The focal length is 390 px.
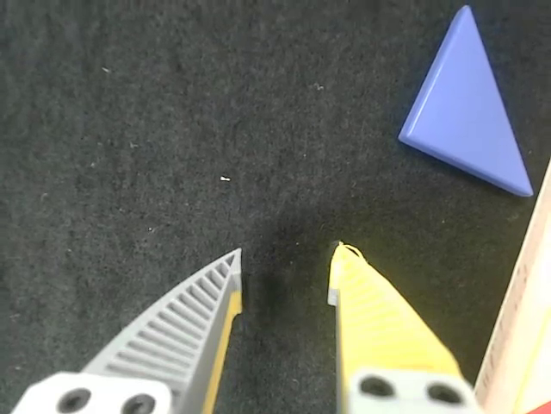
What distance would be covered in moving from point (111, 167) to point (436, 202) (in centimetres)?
11.4

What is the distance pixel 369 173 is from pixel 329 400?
0.268 ft

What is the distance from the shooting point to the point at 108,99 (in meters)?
0.136

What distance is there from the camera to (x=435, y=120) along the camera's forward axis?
13.1cm

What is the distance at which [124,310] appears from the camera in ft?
0.457

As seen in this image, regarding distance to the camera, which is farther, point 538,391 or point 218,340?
point 538,391

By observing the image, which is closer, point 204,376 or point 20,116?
point 204,376

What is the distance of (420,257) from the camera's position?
13.9 cm

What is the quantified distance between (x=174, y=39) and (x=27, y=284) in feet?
0.327

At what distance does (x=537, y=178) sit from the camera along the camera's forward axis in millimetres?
136

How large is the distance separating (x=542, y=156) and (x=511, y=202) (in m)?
0.019

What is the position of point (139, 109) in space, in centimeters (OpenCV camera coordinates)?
(-4.4, -3.2, 13.6)

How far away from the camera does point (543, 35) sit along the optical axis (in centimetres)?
13.5

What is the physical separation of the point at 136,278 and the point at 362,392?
0.300 feet

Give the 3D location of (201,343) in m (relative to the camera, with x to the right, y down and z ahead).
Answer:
(-0.015, 0.033, 0.091)

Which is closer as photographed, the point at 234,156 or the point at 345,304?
the point at 345,304

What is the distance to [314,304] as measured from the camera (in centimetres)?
13.9

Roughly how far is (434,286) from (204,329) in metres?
0.086

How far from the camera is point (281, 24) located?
5.30 inches

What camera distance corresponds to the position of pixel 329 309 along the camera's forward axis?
5.48 inches

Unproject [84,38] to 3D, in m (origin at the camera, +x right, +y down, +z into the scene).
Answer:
(-0.062, -0.056, 0.134)
